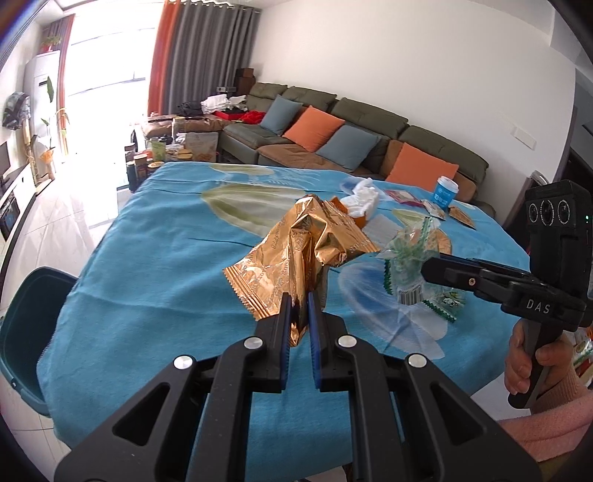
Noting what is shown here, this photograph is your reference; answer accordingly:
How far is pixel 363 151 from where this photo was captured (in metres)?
1.548

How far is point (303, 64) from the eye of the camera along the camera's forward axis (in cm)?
216.9

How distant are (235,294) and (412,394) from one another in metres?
0.165

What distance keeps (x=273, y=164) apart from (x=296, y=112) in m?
0.789

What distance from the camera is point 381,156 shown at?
5.113ft

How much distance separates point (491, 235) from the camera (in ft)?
1.487

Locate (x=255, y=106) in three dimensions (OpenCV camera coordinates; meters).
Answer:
(-0.527, -1.639, 2.434)

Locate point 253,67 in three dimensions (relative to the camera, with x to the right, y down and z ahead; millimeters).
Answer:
(-735, -2775, 2868)

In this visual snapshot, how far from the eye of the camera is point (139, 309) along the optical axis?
0.487 feet

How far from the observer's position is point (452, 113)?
4.161ft

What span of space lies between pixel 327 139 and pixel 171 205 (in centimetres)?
172.7

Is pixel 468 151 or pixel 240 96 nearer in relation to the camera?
pixel 468 151

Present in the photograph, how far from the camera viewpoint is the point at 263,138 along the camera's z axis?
5.996ft

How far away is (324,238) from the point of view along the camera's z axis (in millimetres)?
133

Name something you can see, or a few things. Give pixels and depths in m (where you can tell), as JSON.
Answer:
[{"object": "paper cup", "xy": [446, 191], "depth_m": 0.461}, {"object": "crinkly gold foil wrapper", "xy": [296, 248], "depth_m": 0.132}, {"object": "blue flowered tablecloth", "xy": [155, 266], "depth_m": 0.189}, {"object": "dark teal bin", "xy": [22, 333]}]

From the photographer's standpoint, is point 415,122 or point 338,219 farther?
point 415,122

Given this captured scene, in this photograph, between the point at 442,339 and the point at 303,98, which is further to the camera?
the point at 303,98

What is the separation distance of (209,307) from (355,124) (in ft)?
6.347
